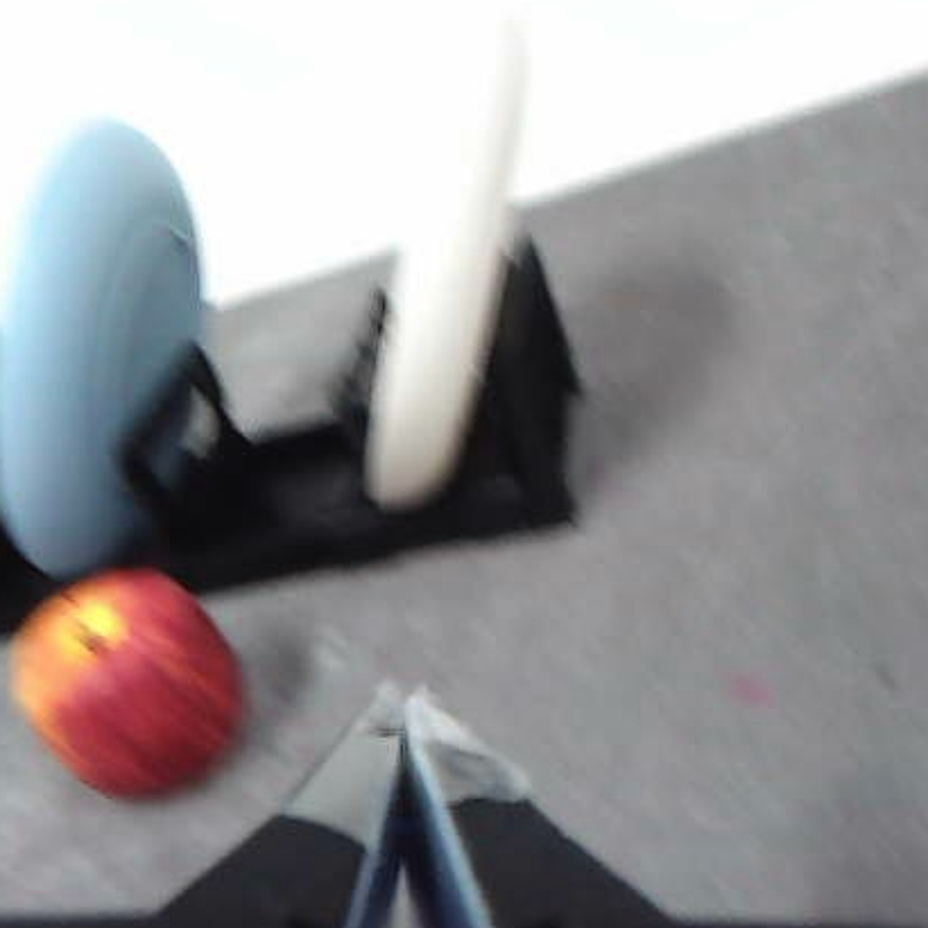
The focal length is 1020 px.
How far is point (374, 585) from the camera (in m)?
0.420
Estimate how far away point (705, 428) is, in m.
0.426
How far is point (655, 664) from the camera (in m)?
0.327
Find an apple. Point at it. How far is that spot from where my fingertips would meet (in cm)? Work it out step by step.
Where the fingertips would meet: at (404, 721), depth ~ 13.4 cm
Apple: at (127, 675), depth ~ 33.0 cm
Forward = object depth - fingertip depth = 33.0 - 13.4 = 19.6 cm
Right of the fingertips ~ -9.0 cm
Down from the fingertips ~ 2.3 cm
Total distance = sqrt(forward**2 + right**2 + down**2) = sqrt(19.6**2 + (-9.0)**2 + 2.3**2) = 21.7 cm
